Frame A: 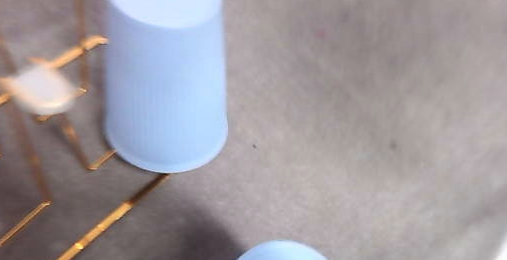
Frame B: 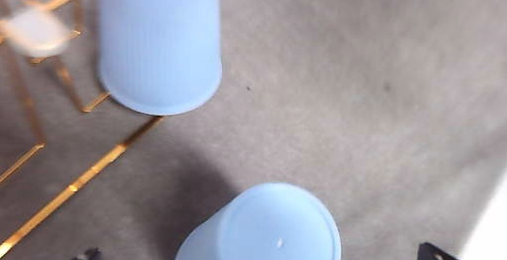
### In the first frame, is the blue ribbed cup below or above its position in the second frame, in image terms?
Below.

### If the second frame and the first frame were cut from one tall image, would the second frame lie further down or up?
Down.

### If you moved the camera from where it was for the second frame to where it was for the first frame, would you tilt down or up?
Up.

